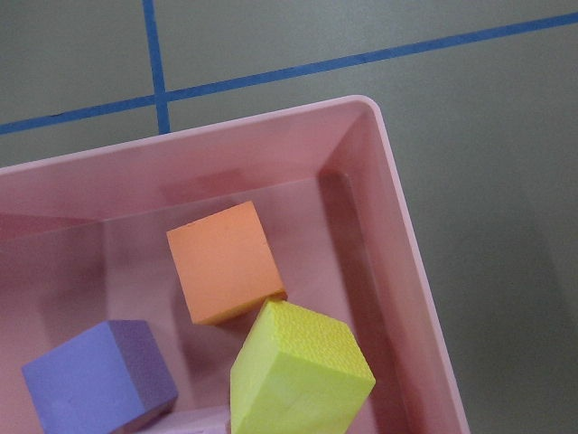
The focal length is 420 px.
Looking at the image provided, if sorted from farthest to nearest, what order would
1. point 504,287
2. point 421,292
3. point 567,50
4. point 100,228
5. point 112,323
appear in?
point 567,50
point 100,228
point 504,287
point 112,323
point 421,292

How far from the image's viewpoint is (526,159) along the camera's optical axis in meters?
0.342

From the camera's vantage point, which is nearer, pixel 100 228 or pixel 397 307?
pixel 397 307

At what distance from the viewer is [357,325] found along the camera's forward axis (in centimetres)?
31.1

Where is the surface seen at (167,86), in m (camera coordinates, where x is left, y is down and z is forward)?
(0.110, -0.117, 0.378)

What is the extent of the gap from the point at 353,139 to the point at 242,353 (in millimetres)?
160

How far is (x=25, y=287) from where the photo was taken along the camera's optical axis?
0.333 metres

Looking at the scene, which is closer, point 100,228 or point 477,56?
point 100,228

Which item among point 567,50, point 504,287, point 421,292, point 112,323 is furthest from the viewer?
point 567,50

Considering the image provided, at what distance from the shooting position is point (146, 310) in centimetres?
32.4

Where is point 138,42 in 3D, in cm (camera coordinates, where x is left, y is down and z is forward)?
(14.1, -16.2, 39.1)

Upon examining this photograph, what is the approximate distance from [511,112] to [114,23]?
0.371m

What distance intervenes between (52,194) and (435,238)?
28.4 cm

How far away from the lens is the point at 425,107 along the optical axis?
1.174 feet

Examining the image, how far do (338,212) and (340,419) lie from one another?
164mm

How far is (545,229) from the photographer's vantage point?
32.6cm

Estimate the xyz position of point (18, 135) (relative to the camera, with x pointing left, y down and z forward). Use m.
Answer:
(0.243, -0.072, 0.373)

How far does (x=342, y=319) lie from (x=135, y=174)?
0.595 ft

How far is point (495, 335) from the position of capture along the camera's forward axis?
308mm

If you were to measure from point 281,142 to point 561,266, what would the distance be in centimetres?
23.5

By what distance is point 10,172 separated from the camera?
0.251 metres

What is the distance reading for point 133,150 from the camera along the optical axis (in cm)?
25.2

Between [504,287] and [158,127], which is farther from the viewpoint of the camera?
[158,127]
